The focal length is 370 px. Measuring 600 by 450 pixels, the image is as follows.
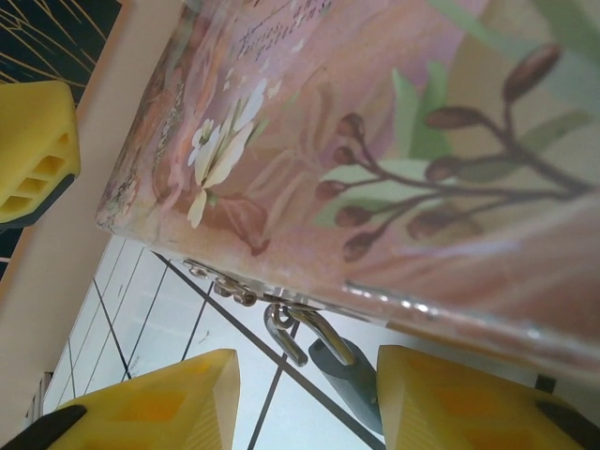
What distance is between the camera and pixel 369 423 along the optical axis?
0.121m

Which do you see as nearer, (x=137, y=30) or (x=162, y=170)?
(x=162, y=170)

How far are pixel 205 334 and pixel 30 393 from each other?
0.599 meters

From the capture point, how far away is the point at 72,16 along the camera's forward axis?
0.578m

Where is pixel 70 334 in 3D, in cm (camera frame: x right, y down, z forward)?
(-36.0, 16.5, 57.7)

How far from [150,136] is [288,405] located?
125 millimetres

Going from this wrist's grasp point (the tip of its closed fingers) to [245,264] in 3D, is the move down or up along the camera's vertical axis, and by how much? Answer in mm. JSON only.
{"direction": "up", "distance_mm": 28}

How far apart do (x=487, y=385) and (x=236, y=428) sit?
0.146 metres

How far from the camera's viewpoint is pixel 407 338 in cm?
12.6

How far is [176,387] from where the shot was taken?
70 mm

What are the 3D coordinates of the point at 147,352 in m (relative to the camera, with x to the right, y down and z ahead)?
(-0.125, 0.101, 0.303)

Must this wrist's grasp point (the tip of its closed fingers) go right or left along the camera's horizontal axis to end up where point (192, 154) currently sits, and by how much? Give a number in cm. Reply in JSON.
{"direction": "left", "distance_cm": 3.1}

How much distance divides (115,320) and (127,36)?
19.02 inches

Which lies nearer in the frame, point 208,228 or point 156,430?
point 156,430

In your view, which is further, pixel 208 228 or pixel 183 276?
pixel 183 276

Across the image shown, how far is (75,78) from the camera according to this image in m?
0.591

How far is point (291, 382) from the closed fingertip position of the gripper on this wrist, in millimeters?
76

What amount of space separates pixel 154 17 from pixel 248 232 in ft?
2.358

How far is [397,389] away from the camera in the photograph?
7.5 centimetres

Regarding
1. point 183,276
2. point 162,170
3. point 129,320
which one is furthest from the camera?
point 129,320

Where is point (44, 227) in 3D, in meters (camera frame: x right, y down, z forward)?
(-0.409, -0.003, 0.588)

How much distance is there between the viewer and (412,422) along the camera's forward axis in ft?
0.214

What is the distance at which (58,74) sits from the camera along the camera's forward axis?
578 mm

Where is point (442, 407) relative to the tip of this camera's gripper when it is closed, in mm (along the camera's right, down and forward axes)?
(22, -4, -31)

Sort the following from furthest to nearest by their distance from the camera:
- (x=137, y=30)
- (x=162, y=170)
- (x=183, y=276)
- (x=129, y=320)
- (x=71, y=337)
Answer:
(x=137, y=30), (x=71, y=337), (x=129, y=320), (x=183, y=276), (x=162, y=170)

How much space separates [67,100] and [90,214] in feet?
1.780

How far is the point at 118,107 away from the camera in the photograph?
2.041ft
